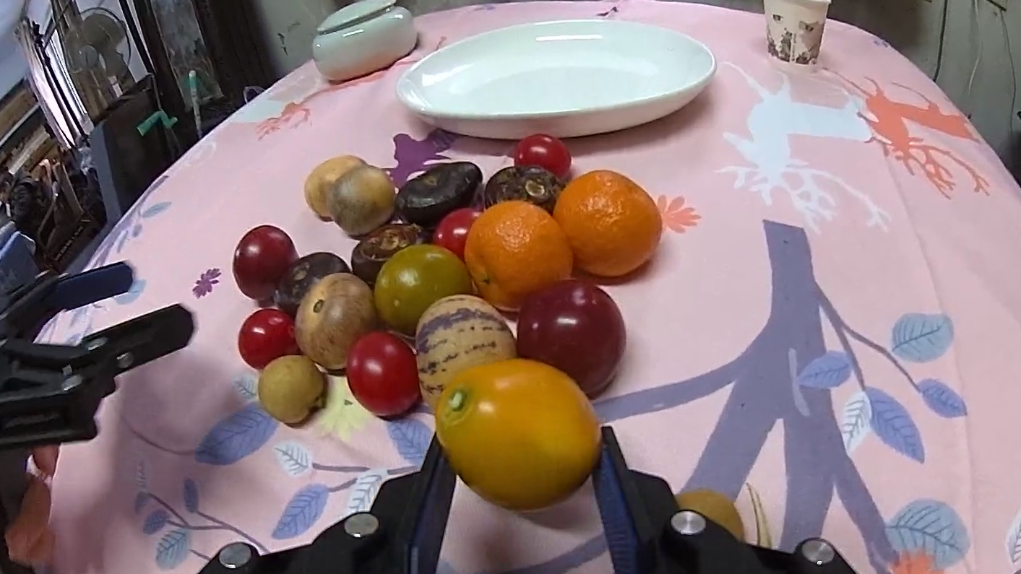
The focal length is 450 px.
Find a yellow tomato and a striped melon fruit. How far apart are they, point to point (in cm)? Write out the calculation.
Yellow tomato: pixel (518, 432), depth ≈ 9.7 cm
Striped melon fruit: pixel (462, 334), depth ≈ 13.8 cm
Offset across the image ≈ 2.8 cm
Depth offset = 13.8 − 9.7 = 4.1 cm
Distance = √(offset across the image² + depth offset²) = √(2.8² + 4.1²) = 5.0 cm
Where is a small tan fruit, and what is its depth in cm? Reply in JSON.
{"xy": [334, 168], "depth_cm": 24.9}
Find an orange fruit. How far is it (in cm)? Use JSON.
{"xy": [610, 220], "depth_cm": 17.0}
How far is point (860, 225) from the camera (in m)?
0.188
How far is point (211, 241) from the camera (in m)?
0.279
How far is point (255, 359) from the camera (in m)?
0.177
